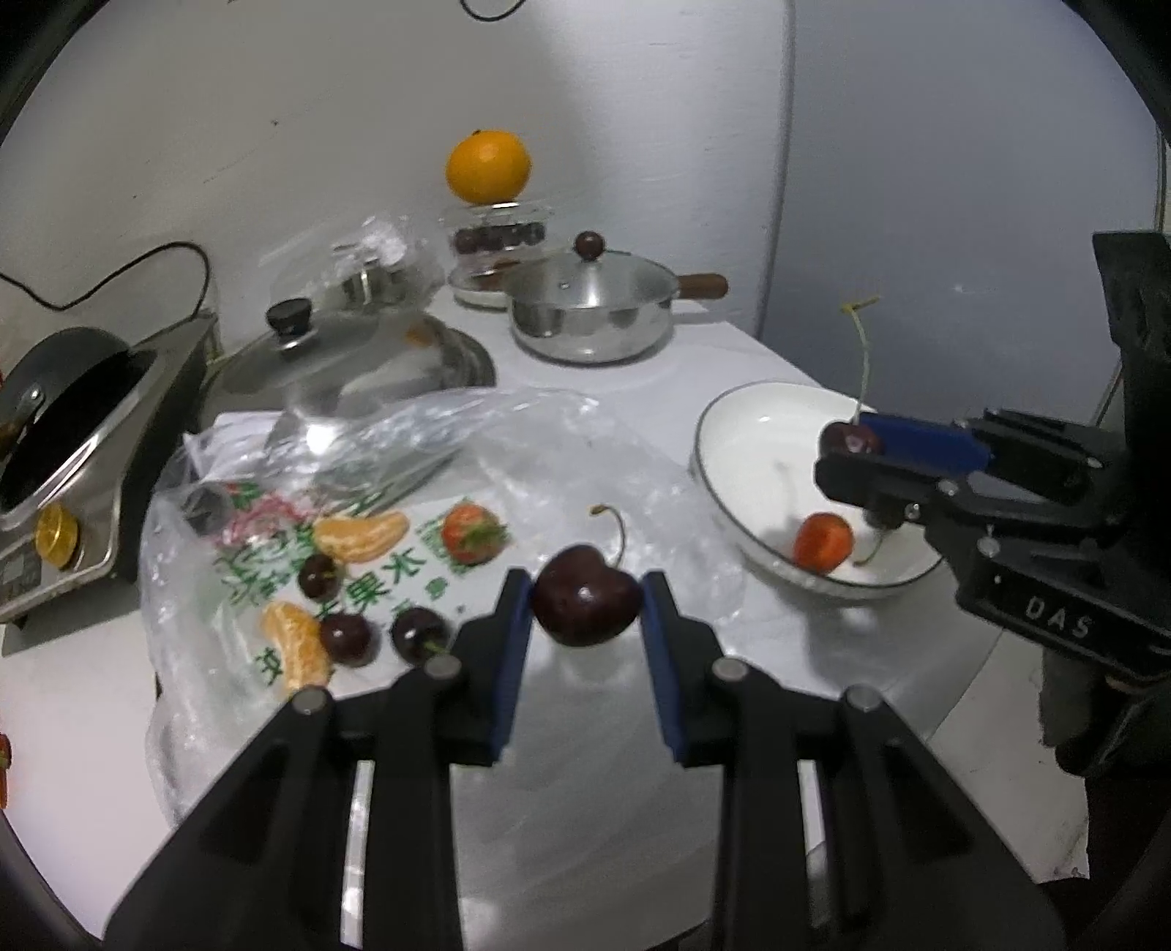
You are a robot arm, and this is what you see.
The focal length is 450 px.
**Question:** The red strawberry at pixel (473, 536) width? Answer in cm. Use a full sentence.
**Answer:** A gripper closing on the red strawberry at pixel (473, 536) needs an opening of about 3.4 cm.

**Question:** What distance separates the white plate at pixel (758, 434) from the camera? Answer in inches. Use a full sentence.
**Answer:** The white plate at pixel (758, 434) is at a depth of 12.2 in.

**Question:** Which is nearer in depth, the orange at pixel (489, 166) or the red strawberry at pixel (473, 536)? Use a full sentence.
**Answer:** Checking the orange at pixel (489, 166) against the red strawberry at pixel (473, 536), the one with less depth is the red strawberry.

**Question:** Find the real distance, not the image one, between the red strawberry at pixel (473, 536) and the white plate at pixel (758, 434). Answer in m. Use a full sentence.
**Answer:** The white plate at pixel (758, 434) lies at a distance from the red strawberry at pixel (473, 536) of about 0.212 m.

